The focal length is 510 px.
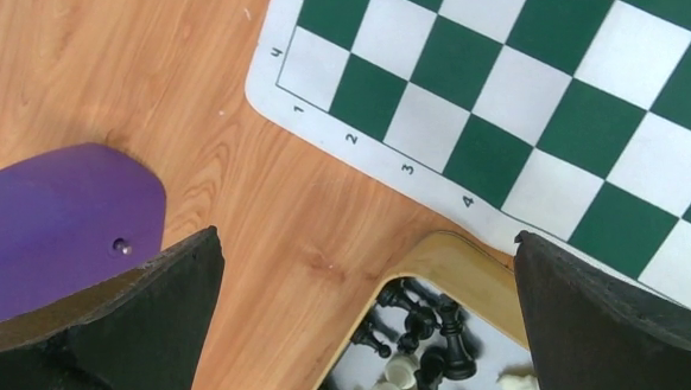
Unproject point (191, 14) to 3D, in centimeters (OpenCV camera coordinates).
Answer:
(-9.6, -11.3, 32.2)

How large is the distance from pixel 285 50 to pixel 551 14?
14.6 centimetres

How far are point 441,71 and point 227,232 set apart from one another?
181mm

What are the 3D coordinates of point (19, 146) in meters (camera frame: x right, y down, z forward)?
(-0.264, -0.040, 0.426)

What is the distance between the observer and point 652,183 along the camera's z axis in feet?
0.755

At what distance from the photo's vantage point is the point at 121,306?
0.092 m

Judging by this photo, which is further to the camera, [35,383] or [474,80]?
[474,80]

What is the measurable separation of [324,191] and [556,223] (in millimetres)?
132

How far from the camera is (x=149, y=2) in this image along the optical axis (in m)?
0.333

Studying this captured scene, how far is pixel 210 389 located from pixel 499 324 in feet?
0.853

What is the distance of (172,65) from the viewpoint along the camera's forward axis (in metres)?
0.338

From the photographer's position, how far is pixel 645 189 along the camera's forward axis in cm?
23.2

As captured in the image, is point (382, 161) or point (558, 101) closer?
point (558, 101)

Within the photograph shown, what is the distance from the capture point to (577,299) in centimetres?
10.3

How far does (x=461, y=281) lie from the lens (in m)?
0.238

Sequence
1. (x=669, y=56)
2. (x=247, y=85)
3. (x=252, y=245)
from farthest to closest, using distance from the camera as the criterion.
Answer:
1. (x=252, y=245)
2. (x=247, y=85)
3. (x=669, y=56)

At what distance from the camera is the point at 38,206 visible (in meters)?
0.308

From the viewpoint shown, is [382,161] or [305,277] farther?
[305,277]

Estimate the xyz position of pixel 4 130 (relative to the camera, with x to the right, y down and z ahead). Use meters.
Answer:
(-0.279, -0.053, 0.430)

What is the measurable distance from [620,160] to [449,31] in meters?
0.104

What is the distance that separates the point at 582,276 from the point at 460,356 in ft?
0.609

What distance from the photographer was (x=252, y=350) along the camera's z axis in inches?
14.54

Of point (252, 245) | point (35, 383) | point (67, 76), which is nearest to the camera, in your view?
point (35, 383)
